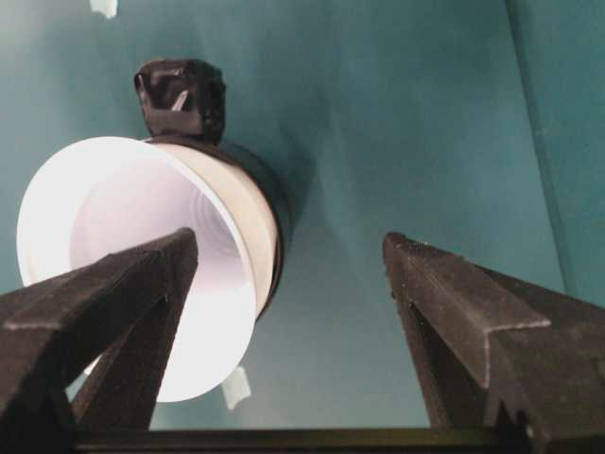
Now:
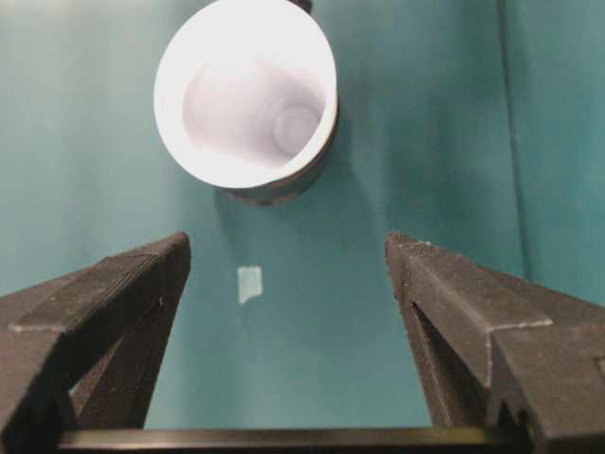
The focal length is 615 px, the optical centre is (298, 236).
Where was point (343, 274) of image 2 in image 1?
[343, 354]
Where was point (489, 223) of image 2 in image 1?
[517, 257]
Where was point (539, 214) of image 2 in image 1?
[583, 231]
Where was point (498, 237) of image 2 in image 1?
[532, 272]
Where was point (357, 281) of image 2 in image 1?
[362, 359]
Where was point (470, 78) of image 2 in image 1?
[465, 61]
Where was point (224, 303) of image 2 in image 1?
[211, 412]
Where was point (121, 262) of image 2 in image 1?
on the gripper
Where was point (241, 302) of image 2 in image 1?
[230, 407]
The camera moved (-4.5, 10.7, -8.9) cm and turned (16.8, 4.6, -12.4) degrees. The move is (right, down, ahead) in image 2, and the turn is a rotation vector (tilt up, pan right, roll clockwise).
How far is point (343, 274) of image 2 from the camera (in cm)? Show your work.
Match in image 1: (343, 354)
Lens distortion: small
Corrected for the turn = (343, 354) rotated by (-16.8, -4.6, 12.4) degrees = (246, 559)
Disparity in y = 559 - 274 = 285 px
Pixels from centre = 559 - 236 = 323 px
Depth = (focal length × move down - pixels from centre × move ahead) / disparity = (615 × 10.7 - 323 × (-8.9)) / 285 = (6580.5 - (-2874.7)) / 285 = 9455.2 / 285 = 33.2 cm
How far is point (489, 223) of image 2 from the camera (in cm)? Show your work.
Match in image 1: (517, 257)
Lens distortion: small
Corrected for the turn = (517, 257) rotated by (-16.8, -4.6, 12.4) degrees = (445, 485)
Disparity in y = 485 - 223 = 262 px
Pixels from centre = 485 - 236 = 249 px
Depth = (focal length × move down - pixels from centre × move ahead) / disparity = (615 × 10.7 - 249 × (-8.9)) / 262 = (6580.5 - (-2216.1)) / 262 = 8796.6 / 262 = 33.6 cm
